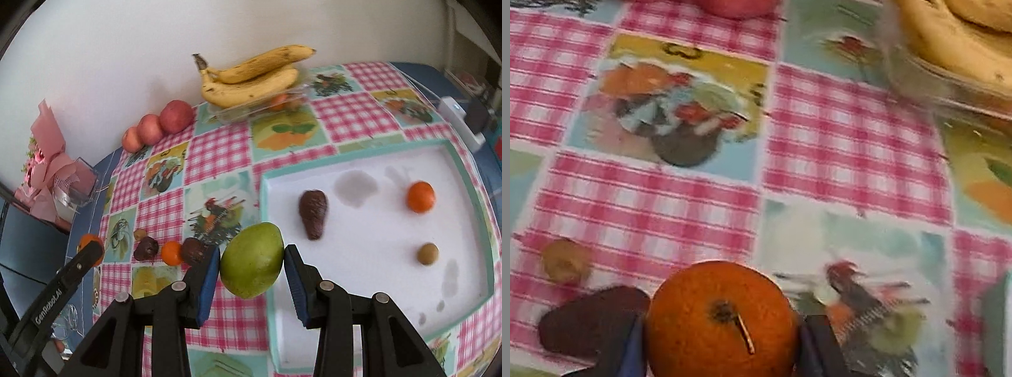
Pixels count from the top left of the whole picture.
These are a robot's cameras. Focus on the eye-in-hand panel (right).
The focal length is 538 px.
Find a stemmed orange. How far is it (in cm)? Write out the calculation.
Pixel: (721, 338)
Opposite edges: (646, 338), (798, 338)
Size in the image = 798 - 646 = 152 px
Physical size ~ 3.2 cm
Distance from the camera = focal length * physical size / size in the image = 538 * 3.2 / 152 = 11.3 cm
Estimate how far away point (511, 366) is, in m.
0.235
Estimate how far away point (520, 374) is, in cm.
23.3
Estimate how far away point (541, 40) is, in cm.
36.7
